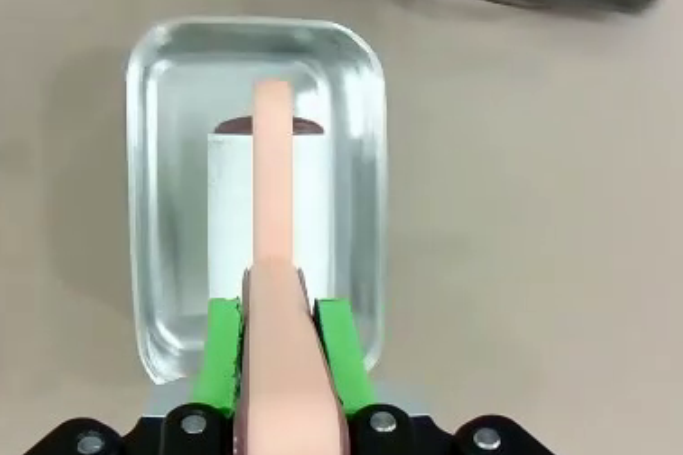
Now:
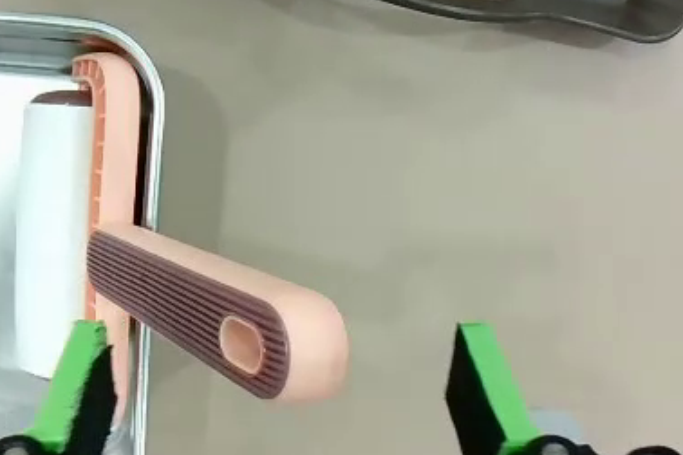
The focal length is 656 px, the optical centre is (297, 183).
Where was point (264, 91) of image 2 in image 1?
[405, 65]
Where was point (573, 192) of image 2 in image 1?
[597, 118]
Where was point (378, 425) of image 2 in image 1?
[496, 291]
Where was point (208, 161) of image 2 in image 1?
hidden
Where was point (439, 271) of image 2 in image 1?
[523, 178]
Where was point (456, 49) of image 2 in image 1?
[516, 28]
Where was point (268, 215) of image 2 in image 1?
[416, 150]
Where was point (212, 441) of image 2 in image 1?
[392, 317]
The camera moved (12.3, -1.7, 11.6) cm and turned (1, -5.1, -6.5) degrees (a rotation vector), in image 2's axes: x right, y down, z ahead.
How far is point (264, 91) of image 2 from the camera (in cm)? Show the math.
In image 1: (405, 65)
Lens distortion: small
With the camera's turn undone = (405, 65) rotated by (-1, 5.1, 6.5) degrees = (478, 91)
Disparity in x = 478 - 264 = 214 px
Pixels from centre = 478 - 297 = 181 px
Depth = (focal length * move right - pixels from centre * move ahead) / disparity = (656 * 12.3 - 181 * 11.6) / 214 = (8068.8 - 2099.6) / 214 = 5969.2 / 214 = 27.9 cm
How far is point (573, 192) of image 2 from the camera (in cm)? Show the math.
In image 1: (597, 118)
Lens distortion: too large to triangulate
Depth ~ 30.4 cm
